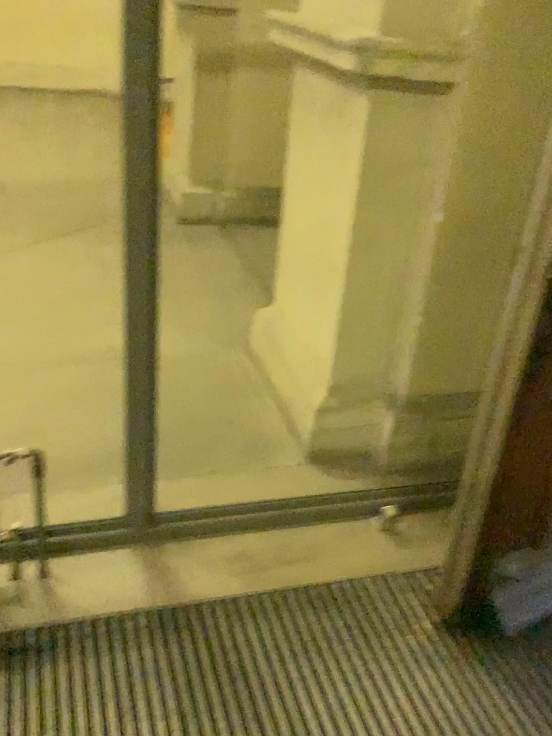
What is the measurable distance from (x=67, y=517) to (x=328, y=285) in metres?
1.09

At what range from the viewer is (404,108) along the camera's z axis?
2195 millimetres

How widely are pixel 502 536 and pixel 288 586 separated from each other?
0.59 m

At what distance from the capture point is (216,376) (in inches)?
122

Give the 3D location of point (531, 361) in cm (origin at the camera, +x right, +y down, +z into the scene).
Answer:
(54, -1, 162)

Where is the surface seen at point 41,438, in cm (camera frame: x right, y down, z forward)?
(-78, 23, 259)

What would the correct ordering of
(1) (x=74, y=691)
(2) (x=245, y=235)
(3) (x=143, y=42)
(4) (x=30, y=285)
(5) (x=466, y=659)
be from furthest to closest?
(2) (x=245, y=235) → (4) (x=30, y=285) → (5) (x=466, y=659) → (1) (x=74, y=691) → (3) (x=143, y=42)

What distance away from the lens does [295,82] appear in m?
2.82

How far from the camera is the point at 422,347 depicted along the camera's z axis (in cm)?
250

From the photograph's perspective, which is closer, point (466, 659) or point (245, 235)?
point (466, 659)

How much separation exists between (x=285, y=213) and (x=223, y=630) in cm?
162

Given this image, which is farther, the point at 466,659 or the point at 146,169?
the point at 466,659

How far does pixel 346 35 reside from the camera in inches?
89.4

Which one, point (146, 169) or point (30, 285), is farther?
point (30, 285)

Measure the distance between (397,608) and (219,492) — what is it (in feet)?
2.22

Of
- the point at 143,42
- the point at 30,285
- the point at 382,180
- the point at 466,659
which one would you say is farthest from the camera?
the point at 30,285

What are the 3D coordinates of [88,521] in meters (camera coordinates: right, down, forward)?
(-0.53, 0.43, 2.19)

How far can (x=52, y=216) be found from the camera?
4.64 metres

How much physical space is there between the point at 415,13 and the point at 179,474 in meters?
1.52

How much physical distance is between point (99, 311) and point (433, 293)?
1.69 meters

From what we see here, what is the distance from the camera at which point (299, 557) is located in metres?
2.18

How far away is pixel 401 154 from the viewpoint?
2.26m

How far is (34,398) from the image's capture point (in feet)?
9.25
